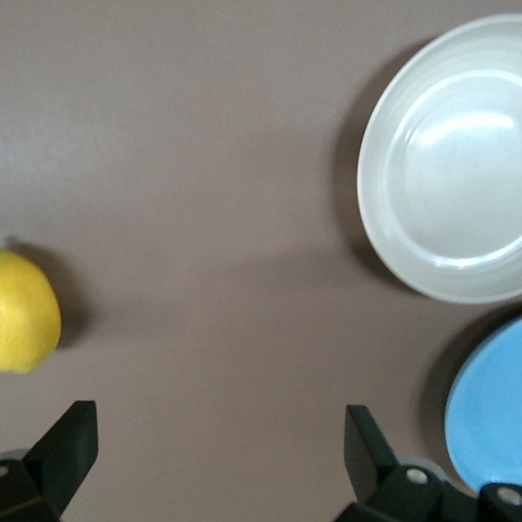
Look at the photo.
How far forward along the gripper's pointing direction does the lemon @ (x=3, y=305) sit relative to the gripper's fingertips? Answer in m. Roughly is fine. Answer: 0.11
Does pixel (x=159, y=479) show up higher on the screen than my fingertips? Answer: no
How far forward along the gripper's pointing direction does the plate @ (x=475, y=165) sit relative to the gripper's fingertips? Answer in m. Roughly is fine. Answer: 0.16
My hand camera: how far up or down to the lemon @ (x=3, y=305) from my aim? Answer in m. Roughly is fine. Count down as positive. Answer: -0.03
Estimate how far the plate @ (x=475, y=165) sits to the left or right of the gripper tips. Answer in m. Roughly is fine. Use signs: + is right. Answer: 0.18
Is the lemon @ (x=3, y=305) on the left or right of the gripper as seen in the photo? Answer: left
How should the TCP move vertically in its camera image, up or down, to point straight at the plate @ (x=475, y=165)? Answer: up
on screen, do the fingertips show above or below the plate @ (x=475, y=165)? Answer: below
